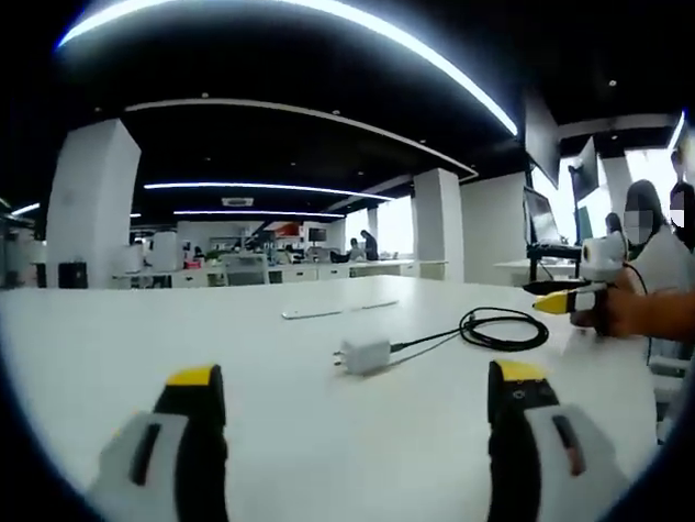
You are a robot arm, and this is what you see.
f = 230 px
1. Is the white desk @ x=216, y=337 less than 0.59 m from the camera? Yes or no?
yes
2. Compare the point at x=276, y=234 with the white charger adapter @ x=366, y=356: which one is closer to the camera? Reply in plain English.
Closer: the white charger adapter @ x=366, y=356
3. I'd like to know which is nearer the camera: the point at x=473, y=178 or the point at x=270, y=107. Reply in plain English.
I'd say the point at x=270, y=107.
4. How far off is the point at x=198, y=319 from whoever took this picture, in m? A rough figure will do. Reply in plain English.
Depth: 0.42 m.
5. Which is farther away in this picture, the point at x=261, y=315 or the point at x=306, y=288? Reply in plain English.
The point at x=306, y=288 is more distant.
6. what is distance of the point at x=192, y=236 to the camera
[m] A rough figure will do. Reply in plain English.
Close to 5.39 m.
